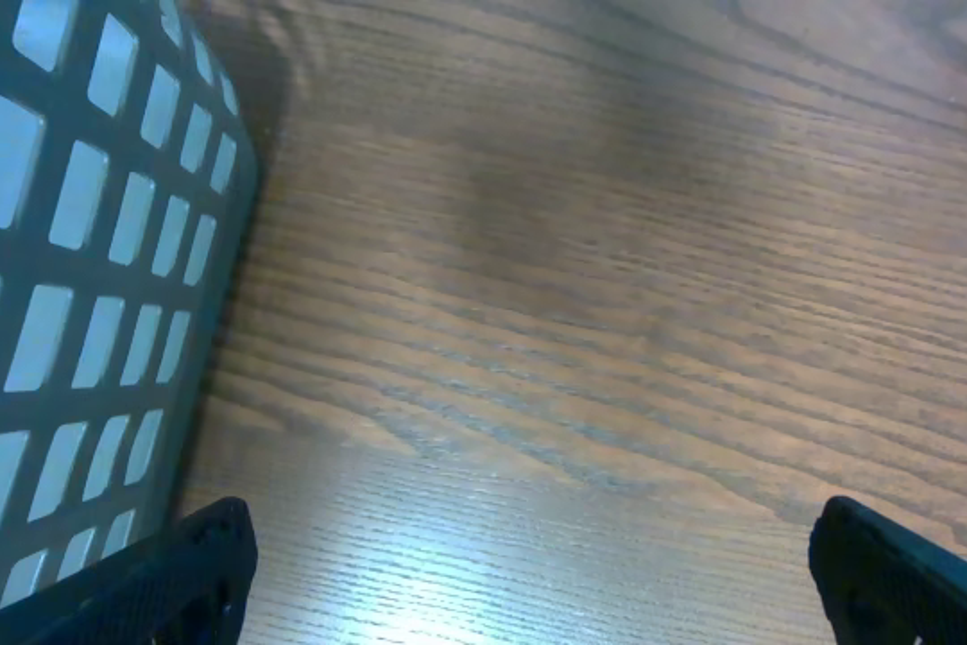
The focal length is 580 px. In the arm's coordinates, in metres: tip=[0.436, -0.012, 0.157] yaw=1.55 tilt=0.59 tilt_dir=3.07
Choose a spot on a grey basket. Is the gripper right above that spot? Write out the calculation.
Grey basket: at (106, 158)
Going straight down, the gripper lands at: (515, 449)
Error right in the picture: about -0.109 m
Error up in the picture: about 0.082 m
Picture right, in the arm's axes = (cos(yaw), sin(yaw)) = (cos(1.55), sin(1.55)) = (0.021, 1.000)
Picture up, in the arm's axes = (-sin(yaw), cos(yaw)) = (-1.000, 0.021)
Move = error right * picture right + error up * picture up = -0.109 * (0.021, 1.000) + 0.082 * (-1.000, 0.021) = (-0.084, -0.107) m
New position = tip + move = (0.436, -0.012) + (-0.084, -0.107) = (0.352, -0.119) m
Length of the move = sqrt((-0.084)^2 + (-0.107)^2) = 0.136 m
Lined up (within 0.02 m)? 0.136 >= 0.02, so no
